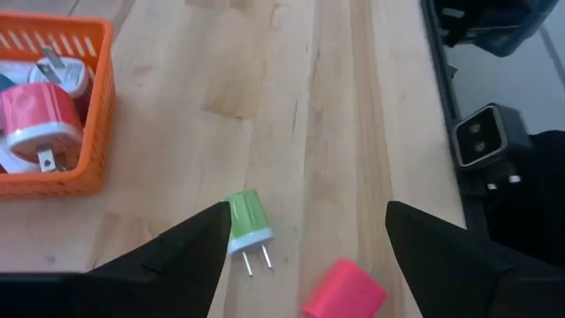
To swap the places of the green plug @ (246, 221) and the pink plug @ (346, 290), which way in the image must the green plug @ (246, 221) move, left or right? right
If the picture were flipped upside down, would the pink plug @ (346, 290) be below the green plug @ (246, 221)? no
